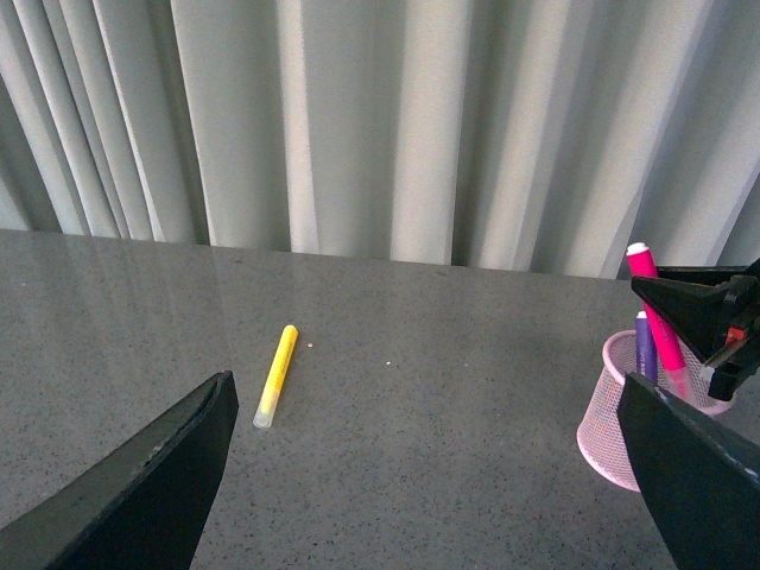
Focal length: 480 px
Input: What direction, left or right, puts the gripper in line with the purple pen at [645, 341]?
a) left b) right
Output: b
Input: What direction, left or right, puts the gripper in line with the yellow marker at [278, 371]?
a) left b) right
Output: a
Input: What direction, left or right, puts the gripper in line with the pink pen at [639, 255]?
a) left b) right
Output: b
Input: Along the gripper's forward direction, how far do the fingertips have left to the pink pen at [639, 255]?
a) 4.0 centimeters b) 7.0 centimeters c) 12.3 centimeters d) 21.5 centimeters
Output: d
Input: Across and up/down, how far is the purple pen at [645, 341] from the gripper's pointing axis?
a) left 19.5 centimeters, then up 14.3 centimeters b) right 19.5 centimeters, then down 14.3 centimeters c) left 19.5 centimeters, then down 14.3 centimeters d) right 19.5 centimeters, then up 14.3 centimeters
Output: b
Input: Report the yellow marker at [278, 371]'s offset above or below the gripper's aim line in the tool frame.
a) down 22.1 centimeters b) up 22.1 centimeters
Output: a
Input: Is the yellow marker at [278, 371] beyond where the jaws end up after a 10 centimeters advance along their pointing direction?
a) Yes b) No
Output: a
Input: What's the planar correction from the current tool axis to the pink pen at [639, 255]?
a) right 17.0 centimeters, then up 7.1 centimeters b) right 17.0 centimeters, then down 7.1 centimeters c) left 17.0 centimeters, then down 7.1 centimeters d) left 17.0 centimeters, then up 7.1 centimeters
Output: b
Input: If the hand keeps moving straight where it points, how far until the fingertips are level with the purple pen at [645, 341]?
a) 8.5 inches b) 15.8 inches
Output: a
